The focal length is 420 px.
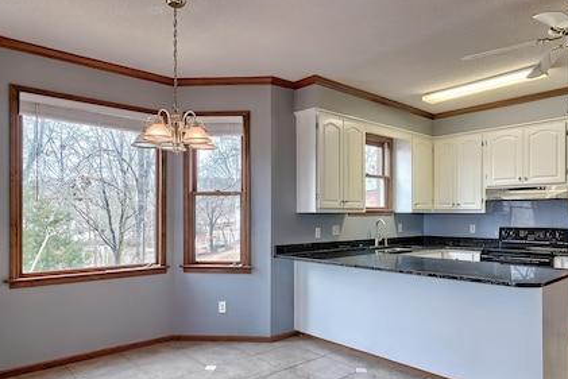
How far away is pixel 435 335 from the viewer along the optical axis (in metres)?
3.11

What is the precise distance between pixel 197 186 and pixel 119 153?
0.79 m

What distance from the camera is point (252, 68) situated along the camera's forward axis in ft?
13.3

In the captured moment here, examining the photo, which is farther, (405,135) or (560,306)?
(405,135)

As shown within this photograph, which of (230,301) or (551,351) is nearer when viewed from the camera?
(551,351)

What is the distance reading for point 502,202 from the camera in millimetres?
5223

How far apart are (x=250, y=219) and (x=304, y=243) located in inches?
25.8

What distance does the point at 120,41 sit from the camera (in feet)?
11.3

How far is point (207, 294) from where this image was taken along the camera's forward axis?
425 cm

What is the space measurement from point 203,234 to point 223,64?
65.8 inches

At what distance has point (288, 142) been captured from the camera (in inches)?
173

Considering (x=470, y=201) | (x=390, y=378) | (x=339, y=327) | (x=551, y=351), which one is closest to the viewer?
(x=551, y=351)

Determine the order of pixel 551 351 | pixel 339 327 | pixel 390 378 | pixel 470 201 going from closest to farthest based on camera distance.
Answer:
pixel 551 351 < pixel 390 378 < pixel 339 327 < pixel 470 201

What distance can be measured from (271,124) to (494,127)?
9.27 ft

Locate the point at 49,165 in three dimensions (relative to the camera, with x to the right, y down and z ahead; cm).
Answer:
(-200, -20, 370)

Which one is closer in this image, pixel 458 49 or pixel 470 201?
pixel 458 49

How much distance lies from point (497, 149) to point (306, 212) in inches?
100

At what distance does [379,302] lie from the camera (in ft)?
11.6

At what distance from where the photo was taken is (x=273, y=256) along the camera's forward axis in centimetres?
419

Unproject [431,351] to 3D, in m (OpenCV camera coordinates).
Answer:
(1.15, 1.26, 3.13)

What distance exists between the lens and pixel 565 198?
459 centimetres

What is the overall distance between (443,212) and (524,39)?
110 inches

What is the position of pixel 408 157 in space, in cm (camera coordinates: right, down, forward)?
(162, -41, 539)
